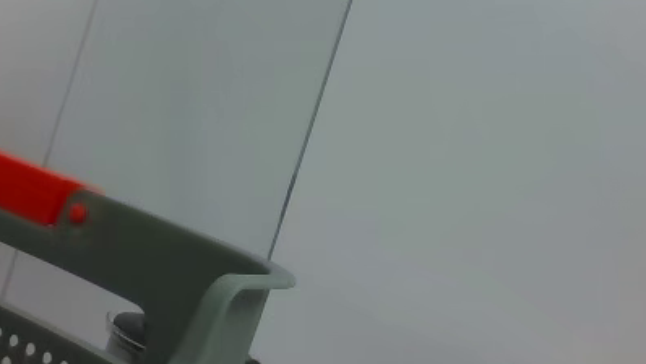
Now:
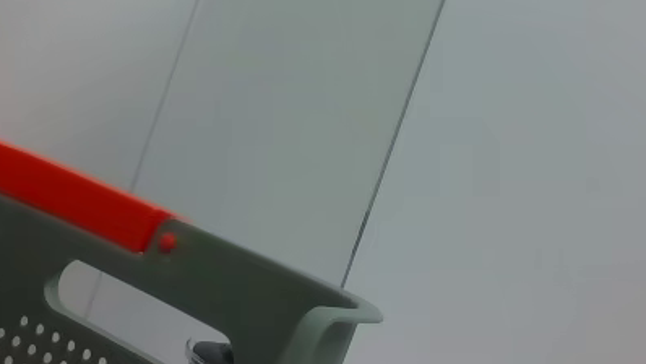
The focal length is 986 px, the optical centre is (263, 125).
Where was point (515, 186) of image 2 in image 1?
[437, 146]
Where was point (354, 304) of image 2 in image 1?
[266, 270]
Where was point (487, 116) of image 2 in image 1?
[409, 77]
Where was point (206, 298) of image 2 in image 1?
[119, 269]
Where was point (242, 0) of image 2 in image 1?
out of view
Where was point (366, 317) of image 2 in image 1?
[278, 283]
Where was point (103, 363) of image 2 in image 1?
[14, 340]
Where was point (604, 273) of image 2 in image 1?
[525, 229]
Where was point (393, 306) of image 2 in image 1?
[321, 269]
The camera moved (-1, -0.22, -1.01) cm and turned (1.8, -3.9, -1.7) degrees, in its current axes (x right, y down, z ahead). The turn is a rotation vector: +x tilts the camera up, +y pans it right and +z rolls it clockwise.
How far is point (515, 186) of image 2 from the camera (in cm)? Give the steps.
In image 1: (437, 146)
Lens distortion: small
Without the rotation = (437, 146) rotated by (-1.8, 3.9, 1.7) degrees = (506, 184)
Parallax in x = 506 - 515 = -9 px, too small to triangulate
Depth by eye ~ 90.7 cm
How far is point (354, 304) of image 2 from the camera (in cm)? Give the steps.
In image 1: (266, 270)
Lens distortion: small
Without the rotation = (266, 270) rotated by (-1.8, 3.9, 1.7) degrees = (329, 303)
Parallax in x = 329 - 354 = -25 px
Pixels from centre = 329 - 263 = 66 px
Depth = (focal length * move right - pixels from centre * move ahead) / parallax = (986 * (-1) - 66 * (-1.01)) / (-25) = (-986 - (-66.66)) / (-25) = -919.34 / (-25) = 36.8 cm
